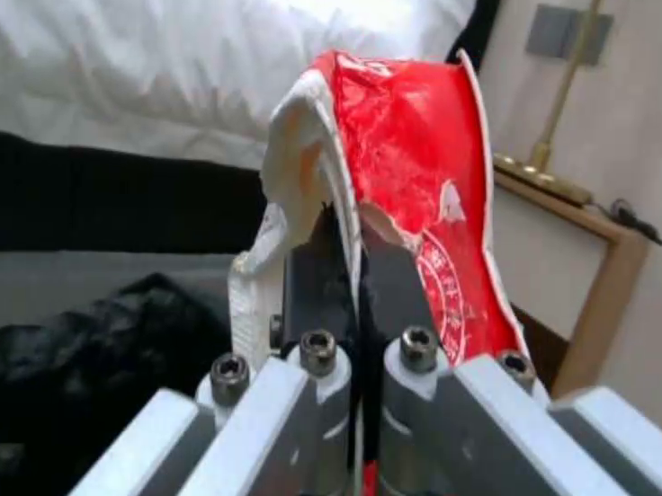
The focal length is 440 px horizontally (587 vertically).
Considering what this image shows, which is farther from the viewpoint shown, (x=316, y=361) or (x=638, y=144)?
(x=638, y=144)

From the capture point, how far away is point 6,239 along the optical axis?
0.532m

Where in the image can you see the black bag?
(84, 354)

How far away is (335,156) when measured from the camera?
0.122 metres

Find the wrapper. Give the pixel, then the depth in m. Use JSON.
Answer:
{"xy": [417, 211], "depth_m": 0.147}

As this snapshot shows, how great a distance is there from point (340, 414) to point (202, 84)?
1.891 ft

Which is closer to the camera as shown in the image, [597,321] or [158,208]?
[158,208]

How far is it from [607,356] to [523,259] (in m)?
0.372

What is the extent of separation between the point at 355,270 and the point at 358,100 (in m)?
0.056

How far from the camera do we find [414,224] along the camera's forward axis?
0.476 feet

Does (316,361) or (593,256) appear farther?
(593,256)

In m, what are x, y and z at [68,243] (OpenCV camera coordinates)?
(-0.369, -0.005, 0.589)

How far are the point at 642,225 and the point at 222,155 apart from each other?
84.8 centimetres

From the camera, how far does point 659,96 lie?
1.003m

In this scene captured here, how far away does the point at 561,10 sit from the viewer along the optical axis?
1.123 m

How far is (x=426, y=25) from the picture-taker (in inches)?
42.86

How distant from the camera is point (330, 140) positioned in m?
0.121

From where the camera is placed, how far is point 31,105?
0.461 metres

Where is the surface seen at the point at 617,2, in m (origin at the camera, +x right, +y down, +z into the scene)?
(0.667, -0.433, 1.061)
